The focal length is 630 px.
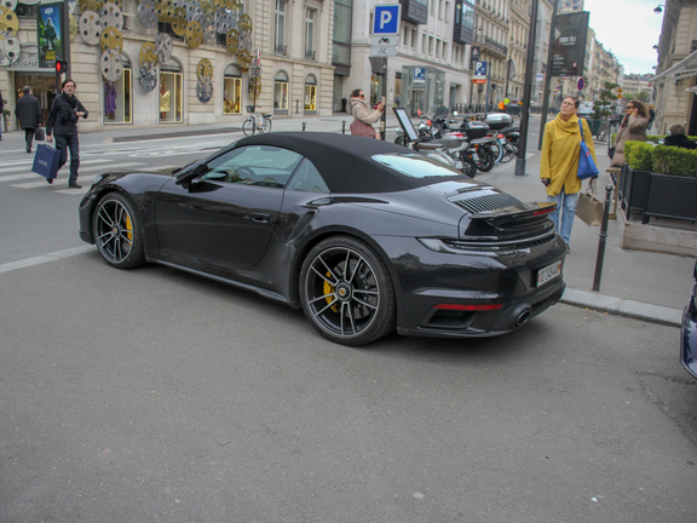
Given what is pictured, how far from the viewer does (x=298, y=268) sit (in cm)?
445

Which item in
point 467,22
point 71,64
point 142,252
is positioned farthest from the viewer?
point 467,22

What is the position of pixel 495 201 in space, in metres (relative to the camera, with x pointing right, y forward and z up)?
(1.02, 4.38, 0.42)

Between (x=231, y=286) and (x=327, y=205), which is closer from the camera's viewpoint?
(x=327, y=205)

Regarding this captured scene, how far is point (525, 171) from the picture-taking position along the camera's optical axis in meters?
16.0

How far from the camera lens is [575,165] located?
23.3ft

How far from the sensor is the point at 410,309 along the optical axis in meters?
3.91

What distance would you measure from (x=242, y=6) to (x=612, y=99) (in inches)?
1978

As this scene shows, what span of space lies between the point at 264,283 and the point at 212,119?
30.9m

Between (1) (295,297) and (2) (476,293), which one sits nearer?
(2) (476,293)

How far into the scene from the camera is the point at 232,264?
4.82 meters

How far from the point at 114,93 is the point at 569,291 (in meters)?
26.2

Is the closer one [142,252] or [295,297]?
[295,297]

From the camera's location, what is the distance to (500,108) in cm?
5034

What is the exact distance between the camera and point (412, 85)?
5681cm

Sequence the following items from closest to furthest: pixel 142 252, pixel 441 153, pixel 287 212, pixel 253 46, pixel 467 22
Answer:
pixel 287 212, pixel 142 252, pixel 441 153, pixel 253 46, pixel 467 22

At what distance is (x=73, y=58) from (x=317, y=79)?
20130 millimetres

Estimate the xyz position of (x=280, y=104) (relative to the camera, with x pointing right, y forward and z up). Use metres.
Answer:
(-4.38, 40.08, 10.03)

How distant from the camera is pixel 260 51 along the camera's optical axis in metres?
36.9

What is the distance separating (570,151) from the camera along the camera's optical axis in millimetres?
7073

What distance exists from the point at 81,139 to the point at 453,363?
21955 mm

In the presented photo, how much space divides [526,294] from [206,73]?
103 ft

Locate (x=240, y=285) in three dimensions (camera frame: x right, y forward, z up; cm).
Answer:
(-83, 481, -18)
